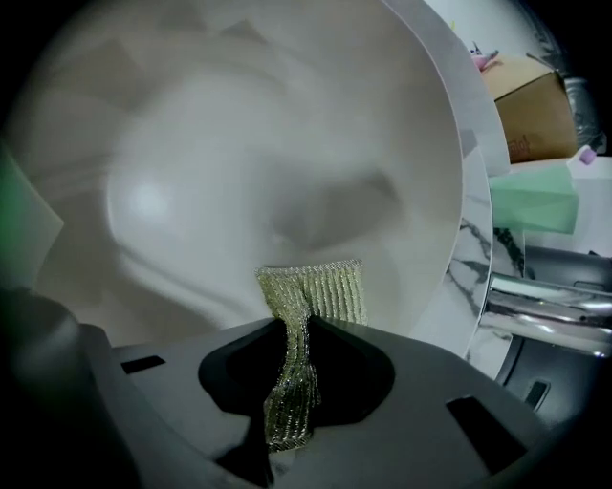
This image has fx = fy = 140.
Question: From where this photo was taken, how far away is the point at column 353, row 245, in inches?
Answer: 4.0 in or so.

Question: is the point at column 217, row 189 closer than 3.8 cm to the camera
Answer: no

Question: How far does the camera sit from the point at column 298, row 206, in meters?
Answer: 0.100 m or so.

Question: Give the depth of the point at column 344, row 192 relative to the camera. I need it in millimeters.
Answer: 99 mm.

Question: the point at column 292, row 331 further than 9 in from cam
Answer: no

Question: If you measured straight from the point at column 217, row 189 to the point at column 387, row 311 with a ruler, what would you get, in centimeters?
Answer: I'd say 14.8 cm.

